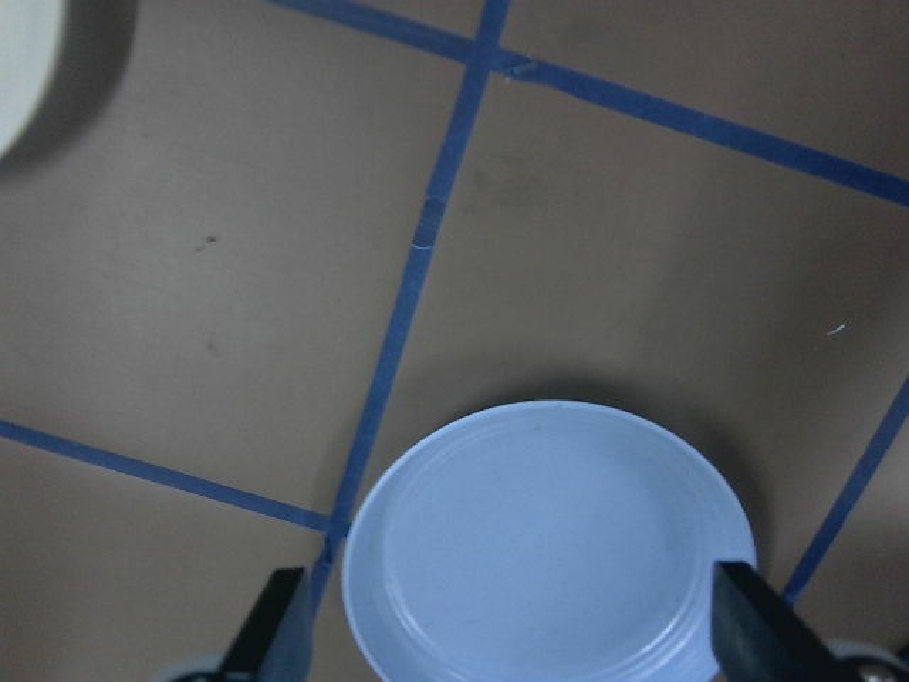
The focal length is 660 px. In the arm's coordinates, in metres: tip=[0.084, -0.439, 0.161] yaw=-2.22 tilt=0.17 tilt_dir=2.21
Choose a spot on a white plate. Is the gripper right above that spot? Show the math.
White plate: at (541, 543)
Spot straight below the gripper: (499, 380)
Error right in the image ≈ 0.021 m
Error up in the image ≈ -0.089 m
Image right, in the arm's axes = (cos(yaw), sin(yaw)) = (cos(-2.22), sin(-2.22)) = (-0.605, -0.797)
Image up, in the arm's axes = (-sin(yaw), cos(yaw)) = (0.797, -0.605)
Move = error right * image right + error up * image up = 0.021 * (-0.605, -0.797) + (-0.089) * (0.797, -0.605) = (-0.084, 0.037) m
New position = tip + move = (0.084, -0.439) + (-0.084, 0.037) = (0.000, -0.402) m
Length of the move = sqrt((-0.084)^2 + 0.037^2) = 0.092 m
Lined up (within 0.02 m)? 0.092 >= 0.02, so no
